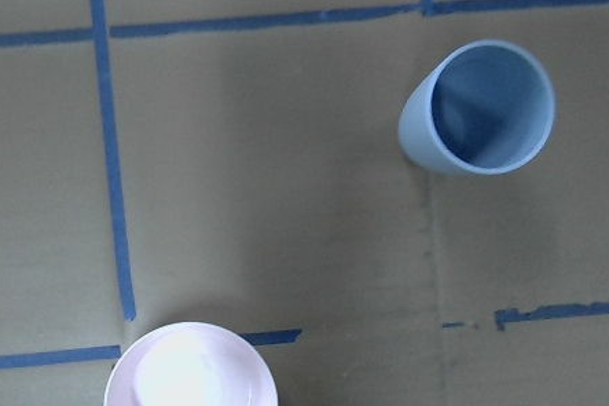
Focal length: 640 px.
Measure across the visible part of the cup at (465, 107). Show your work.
True size ≈ 9.4 cm
Edges: (404, 107), (554, 107)
Size in pixels = 554 - 404 = 150 px
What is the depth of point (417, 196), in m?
0.479
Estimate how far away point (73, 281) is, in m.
0.474
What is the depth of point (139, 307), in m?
0.476
